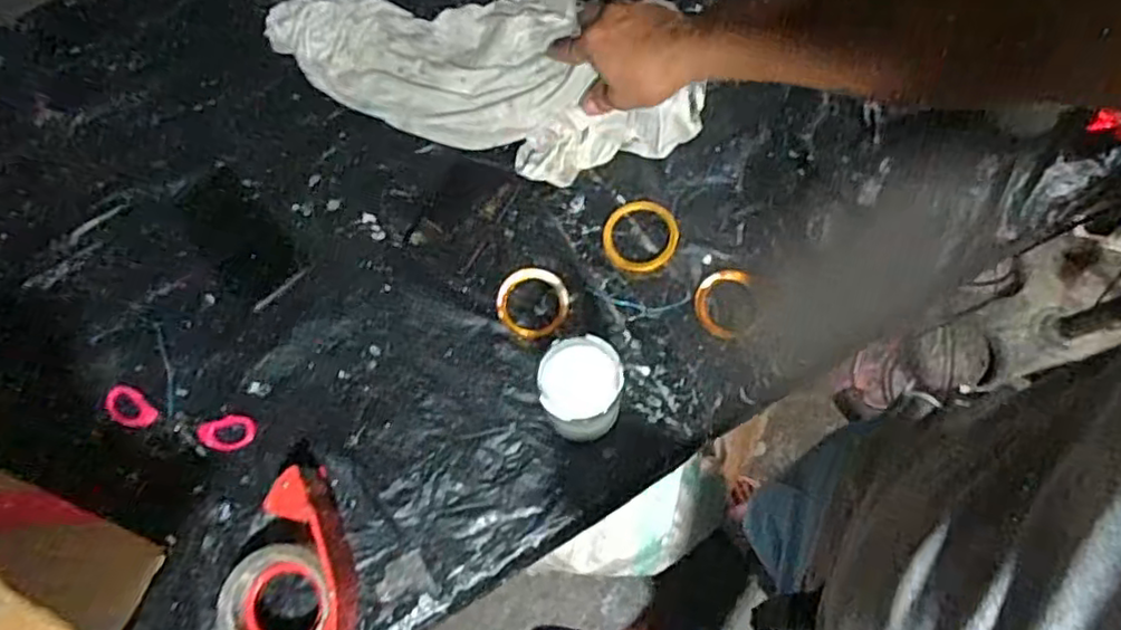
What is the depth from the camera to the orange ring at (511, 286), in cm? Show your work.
Edge pixels: (495, 304), (570, 304)
True size across the view ≈ 7.3 cm
Apparent size = 570 - 495 = 75 px
Focal length ≈ 710 px
Depth = focal length × true size / apparent size = 710 × 7.3 / 75 = 69.1 cm
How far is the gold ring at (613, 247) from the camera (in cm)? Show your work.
Edge pixels: (601, 236), (680, 236)
True size across the view ≈ 7.9 cm
Apparent size = 680 - 601 = 79 px
Depth = focal length × true size / apparent size = 710 × 7.9 / 79 = 71.0 cm
